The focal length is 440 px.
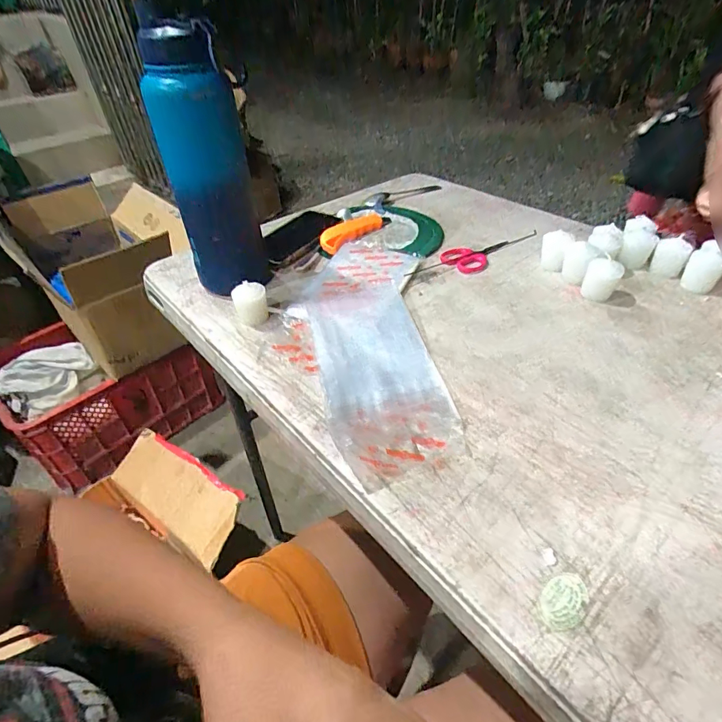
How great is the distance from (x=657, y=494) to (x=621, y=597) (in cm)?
9.4

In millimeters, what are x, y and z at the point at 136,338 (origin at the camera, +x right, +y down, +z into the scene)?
(-535, -53, 1045)

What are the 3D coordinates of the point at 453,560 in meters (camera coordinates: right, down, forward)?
(0.066, 0.142, 0.310)

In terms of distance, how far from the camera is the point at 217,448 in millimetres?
1291

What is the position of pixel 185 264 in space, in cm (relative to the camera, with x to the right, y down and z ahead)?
(-25.0, -13.6, 62.3)

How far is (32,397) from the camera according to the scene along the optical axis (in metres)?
1.081

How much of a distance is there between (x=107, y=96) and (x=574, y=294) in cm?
234.1

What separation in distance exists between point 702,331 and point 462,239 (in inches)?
12.73

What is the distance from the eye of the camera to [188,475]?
899 mm

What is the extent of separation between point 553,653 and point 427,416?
191mm

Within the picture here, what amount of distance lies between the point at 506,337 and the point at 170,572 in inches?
14.93

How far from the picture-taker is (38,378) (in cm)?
109.3

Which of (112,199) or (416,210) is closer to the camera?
(416,210)

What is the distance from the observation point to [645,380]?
426 millimetres

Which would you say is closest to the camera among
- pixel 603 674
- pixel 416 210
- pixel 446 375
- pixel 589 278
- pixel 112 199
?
pixel 603 674

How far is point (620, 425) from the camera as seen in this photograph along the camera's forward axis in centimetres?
38.6

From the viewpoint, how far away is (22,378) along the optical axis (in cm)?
108.7

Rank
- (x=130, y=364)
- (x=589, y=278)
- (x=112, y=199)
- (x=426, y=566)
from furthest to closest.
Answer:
(x=112, y=199) > (x=130, y=364) > (x=589, y=278) > (x=426, y=566)

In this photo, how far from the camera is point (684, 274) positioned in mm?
541

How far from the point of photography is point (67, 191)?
1137mm

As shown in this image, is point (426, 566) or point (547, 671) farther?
point (426, 566)

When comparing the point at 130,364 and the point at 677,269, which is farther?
the point at 130,364

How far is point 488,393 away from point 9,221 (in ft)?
4.270
